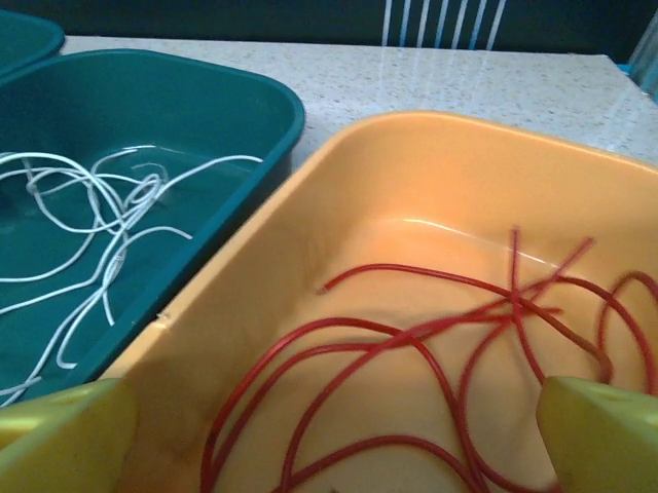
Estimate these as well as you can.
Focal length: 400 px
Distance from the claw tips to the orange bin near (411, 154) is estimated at 14 centimeters.
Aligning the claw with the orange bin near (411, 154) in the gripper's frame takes 4 centimeters right and 3 centimeters up.
